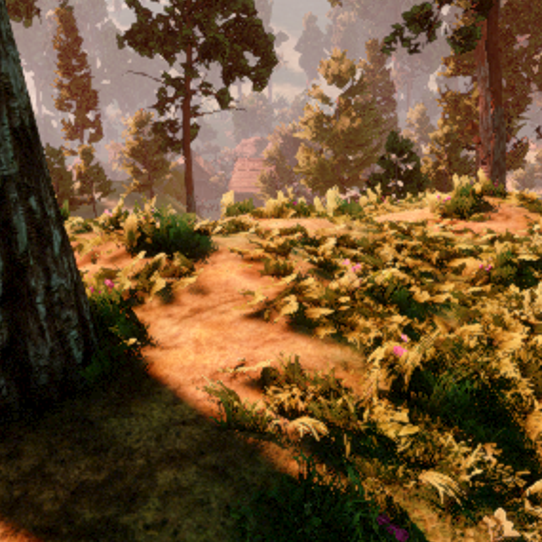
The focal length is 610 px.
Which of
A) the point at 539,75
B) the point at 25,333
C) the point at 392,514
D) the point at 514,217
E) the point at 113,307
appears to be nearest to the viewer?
the point at 392,514

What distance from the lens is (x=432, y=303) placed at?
5.16 meters

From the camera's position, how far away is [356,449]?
339 centimetres

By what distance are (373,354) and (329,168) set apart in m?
47.5

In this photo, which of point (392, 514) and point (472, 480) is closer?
point (392, 514)

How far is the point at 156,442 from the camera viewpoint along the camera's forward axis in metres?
3.15

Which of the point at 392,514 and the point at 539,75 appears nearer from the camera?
the point at 392,514

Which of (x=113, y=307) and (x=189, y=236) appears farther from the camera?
(x=189, y=236)

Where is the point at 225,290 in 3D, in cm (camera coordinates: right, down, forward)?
(-39, 16, 485)

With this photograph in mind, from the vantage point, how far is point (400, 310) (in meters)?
4.87

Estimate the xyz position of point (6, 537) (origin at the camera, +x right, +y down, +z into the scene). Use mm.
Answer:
(-1186, 1199, 2527)

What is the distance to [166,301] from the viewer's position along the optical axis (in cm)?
469

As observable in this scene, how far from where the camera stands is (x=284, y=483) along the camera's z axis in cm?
300

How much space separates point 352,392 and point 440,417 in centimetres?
49

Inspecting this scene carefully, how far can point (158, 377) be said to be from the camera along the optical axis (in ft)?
12.1

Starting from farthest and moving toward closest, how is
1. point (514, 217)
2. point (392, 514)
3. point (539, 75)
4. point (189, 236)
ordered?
1. point (539, 75)
2. point (514, 217)
3. point (189, 236)
4. point (392, 514)

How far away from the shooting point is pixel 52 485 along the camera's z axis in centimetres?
281

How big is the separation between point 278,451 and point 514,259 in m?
4.57

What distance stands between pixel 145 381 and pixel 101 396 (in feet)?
0.97

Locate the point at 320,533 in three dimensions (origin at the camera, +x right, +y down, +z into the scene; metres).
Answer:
(0.20, 1.19, 2.79)

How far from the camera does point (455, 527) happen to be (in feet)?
10.2

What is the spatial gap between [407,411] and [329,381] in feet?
1.52

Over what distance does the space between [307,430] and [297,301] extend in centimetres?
144
